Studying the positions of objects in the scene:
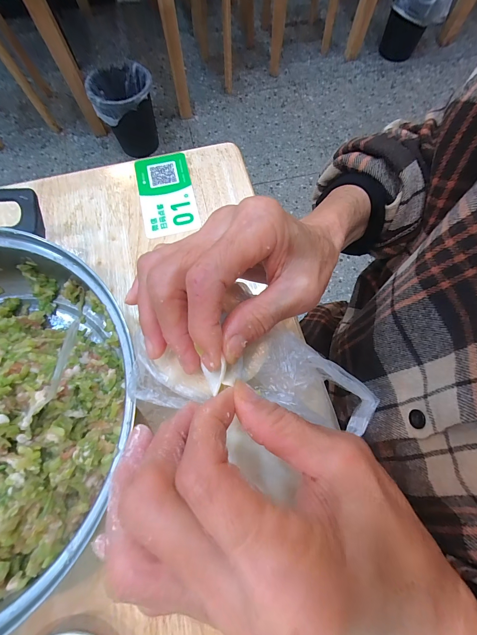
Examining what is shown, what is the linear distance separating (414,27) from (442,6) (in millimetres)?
138

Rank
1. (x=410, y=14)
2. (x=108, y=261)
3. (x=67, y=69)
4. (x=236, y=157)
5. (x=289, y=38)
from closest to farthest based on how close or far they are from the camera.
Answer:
(x=108, y=261)
(x=236, y=157)
(x=67, y=69)
(x=410, y=14)
(x=289, y=38)

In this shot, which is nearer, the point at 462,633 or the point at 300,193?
the point at 462,633

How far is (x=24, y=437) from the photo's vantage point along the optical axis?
0.18 meters

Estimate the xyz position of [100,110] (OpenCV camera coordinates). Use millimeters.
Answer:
(-540, -809, 1082)

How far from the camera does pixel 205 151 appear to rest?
1.089ft

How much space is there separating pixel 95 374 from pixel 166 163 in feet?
0.83

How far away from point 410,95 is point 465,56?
1.625ft

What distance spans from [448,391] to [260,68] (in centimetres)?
196.9

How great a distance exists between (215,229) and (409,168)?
0.22 m

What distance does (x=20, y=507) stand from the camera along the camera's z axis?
0.564 feet

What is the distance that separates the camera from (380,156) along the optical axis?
262 millimetres

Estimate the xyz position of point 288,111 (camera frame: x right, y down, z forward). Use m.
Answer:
(0.256, -1.056, 1.423)

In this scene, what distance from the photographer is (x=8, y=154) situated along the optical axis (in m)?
1.30

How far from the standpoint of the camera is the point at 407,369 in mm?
239

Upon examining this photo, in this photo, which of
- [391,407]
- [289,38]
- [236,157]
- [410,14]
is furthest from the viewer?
[289,38]

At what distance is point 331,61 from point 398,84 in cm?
38.6

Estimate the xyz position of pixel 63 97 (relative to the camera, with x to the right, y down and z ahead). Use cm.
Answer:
(-88.9, -112.3, 141.1)

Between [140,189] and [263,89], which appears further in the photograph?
[263,89]

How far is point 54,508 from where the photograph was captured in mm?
181

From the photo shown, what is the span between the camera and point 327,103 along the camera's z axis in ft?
4.64

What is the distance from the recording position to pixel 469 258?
0.20 m
